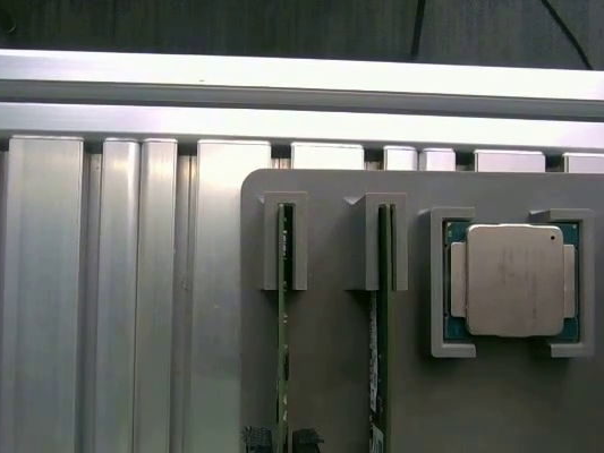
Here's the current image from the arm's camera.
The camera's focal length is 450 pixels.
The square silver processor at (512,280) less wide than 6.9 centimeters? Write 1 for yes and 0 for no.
1
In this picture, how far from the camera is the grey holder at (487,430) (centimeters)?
18.1 centimeters
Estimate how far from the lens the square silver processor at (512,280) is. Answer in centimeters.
16.9 centimeters
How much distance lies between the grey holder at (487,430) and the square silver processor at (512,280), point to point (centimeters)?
6.3 centimeters
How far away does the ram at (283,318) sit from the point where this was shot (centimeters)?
16.3 centimeters
